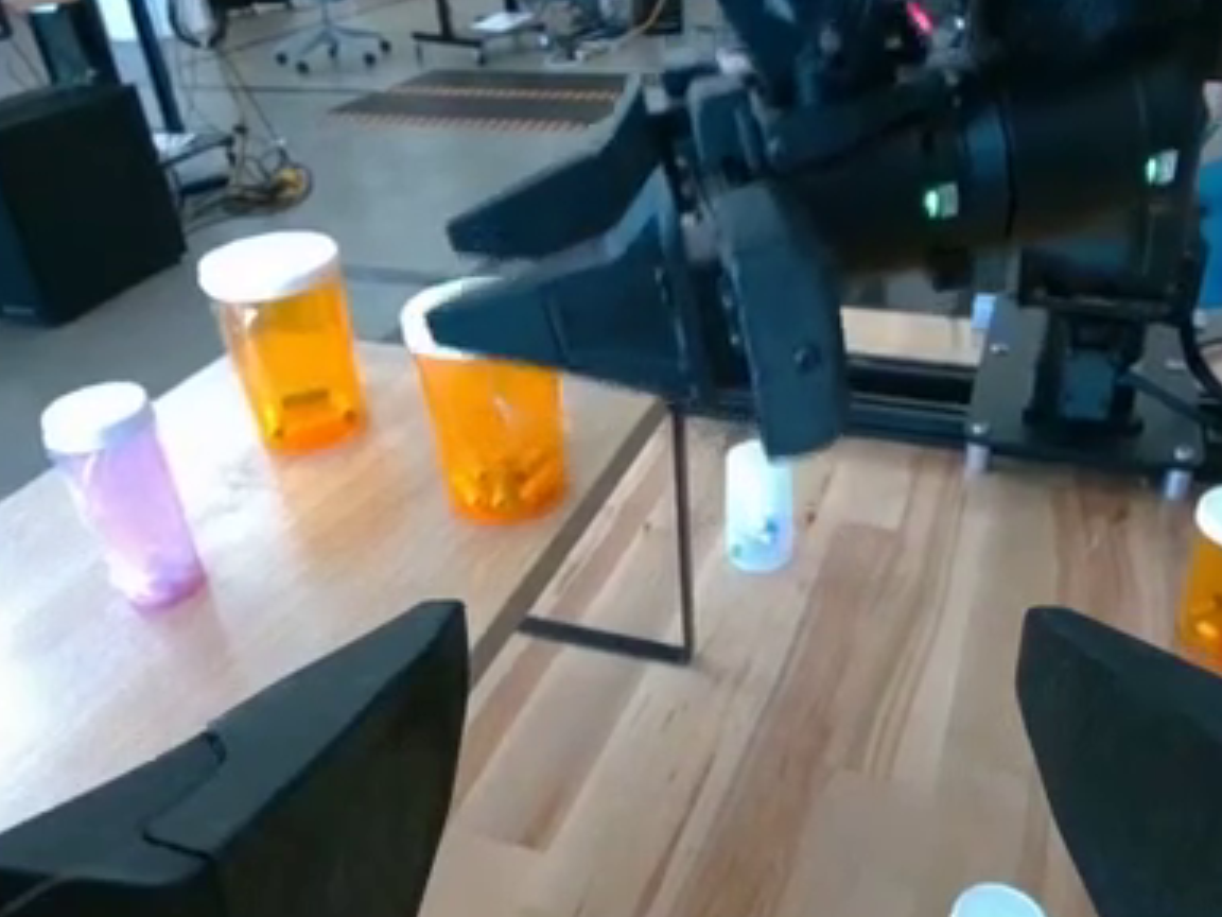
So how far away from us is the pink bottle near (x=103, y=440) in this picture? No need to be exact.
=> 27 cm.
